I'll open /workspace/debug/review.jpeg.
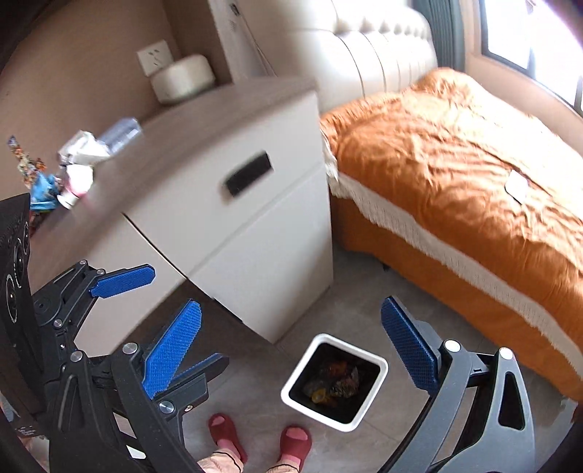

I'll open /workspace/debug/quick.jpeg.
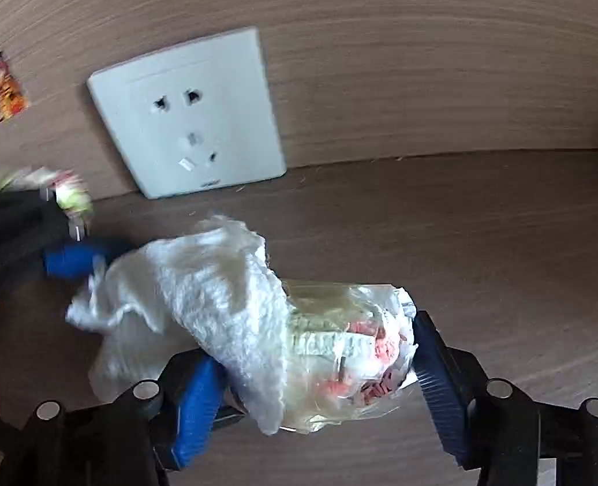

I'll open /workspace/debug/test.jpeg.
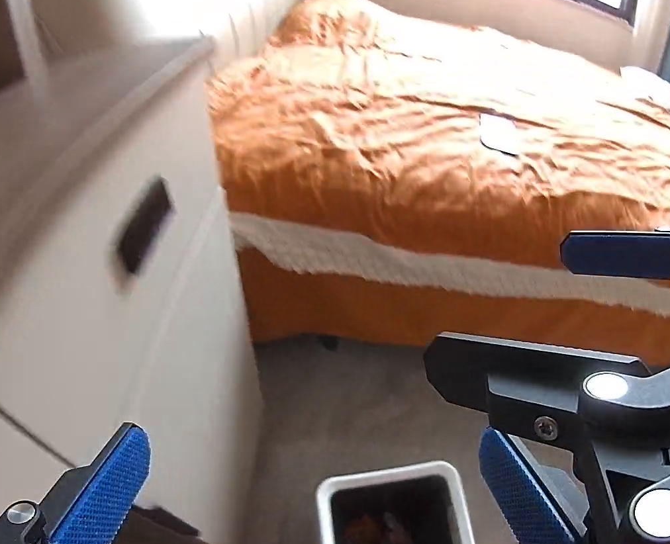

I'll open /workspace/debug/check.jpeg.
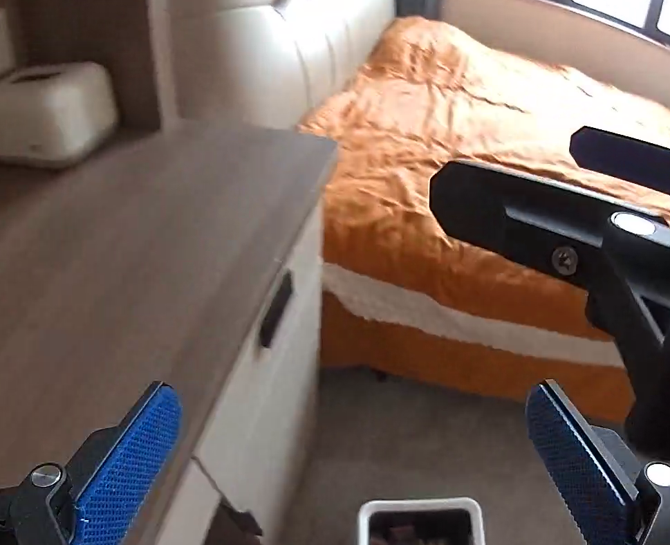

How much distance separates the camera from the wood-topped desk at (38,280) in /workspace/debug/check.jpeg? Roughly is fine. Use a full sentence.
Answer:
In camera coordinates, the wood-topped desk at (38,280) in /workspace/debug/check.jpeg has a depth of 11 in.
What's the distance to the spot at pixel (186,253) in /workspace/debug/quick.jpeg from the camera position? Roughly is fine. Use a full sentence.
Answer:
The range from the camera to the spot at pixel (186,253) in /workspace/debug/quick.jpeg is 4 in.
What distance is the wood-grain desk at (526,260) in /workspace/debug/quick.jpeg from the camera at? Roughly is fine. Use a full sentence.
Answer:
Along the camera's viewing axis, the wood-grain desk at (526,260) in /workspace/debug/quick.jpeg is 5 in out.
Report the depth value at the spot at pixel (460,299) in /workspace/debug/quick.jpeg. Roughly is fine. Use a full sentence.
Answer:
The camera is separated from the spot at pixel (460,299) in /workspace/debug/quick.jpeg by 5 in.
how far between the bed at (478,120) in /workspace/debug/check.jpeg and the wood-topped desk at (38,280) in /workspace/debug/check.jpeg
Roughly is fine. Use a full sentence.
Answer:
distance from the bed at (478,120) in /workspace/debug/check.jpeg to the wood-topped desk at (38,280) in /workspace/debug/check.jpeg is roughly 46 in
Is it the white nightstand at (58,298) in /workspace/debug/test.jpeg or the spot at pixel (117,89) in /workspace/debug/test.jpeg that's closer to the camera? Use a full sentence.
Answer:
Looking at the white nightstand at (58,298) in /workspace/debug/test.jpeg and the spot at pixel (117,89) in /workspace/debug/test.jpeg, what sits nearer the lens is the white nightstand at (58,298) in /workspace/debug/test.jpeg.
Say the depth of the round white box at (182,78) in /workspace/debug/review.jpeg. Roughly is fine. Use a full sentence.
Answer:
The round white box at (182,78) in /workspace/debug/review.jpeg appears at a camera distance of 13 in.
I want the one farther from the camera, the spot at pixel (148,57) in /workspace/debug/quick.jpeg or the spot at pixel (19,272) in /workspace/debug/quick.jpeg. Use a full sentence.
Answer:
Measured from the camera, the farther of the spot at pixel (148,57) in /workspace/debug/quick.jpeg and the spot at pixel (19,272) in /workspace/debug/quick.jpeg is the spot at pixel (148,57) in /workspace/debug/quick.jpeg.
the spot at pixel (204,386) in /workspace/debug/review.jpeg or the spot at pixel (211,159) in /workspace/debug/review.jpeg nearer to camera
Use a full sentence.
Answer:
Checking the spot at pixel (204,386) in /workspace/debug/review.jpeg against the spot at pixel (211,159) in /workspace/debug/review.jpeg, the one with less depth is the spot at pixel (204,386) in /workspace/debug/review.jpeg.
